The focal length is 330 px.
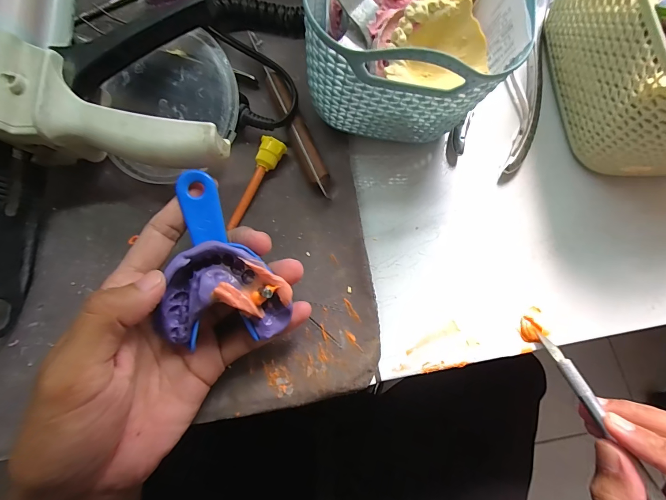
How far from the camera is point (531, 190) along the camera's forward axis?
0.754 ft

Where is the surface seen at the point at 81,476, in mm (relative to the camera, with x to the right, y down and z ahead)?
(-106, 96, 140)

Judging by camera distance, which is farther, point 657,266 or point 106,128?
point 657,266

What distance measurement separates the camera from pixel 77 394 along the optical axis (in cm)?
12.9

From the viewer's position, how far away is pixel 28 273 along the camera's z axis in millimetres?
207

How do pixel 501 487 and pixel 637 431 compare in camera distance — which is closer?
pixel 637 431

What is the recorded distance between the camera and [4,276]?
0.194 meters

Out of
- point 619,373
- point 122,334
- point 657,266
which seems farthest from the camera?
point 619,373

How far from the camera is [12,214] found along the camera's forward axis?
0.200 meters

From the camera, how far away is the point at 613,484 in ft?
0.548

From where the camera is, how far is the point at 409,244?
22.4 centimetres

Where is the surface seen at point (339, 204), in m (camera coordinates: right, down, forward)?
(0.004, -0.030, 0.222)

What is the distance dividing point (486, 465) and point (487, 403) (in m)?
0.072

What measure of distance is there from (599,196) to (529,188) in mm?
48

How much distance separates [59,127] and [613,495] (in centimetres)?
34.8

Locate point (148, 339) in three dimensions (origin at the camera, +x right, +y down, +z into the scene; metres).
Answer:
(-0.094, 0.045, 0.168)

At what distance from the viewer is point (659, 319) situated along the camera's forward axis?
0.208m

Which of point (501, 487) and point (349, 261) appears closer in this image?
point (349, 261)

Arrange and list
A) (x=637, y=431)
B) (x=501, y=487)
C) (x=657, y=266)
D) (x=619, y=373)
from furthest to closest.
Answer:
(x=619, y=373) > (x=501, y=487) > (x=657, y=266) > (x=637, y=431)

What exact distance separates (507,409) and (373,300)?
0.350m

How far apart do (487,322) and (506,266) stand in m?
0.040

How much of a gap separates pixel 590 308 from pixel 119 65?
1.108 ft

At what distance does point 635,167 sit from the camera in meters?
0.211
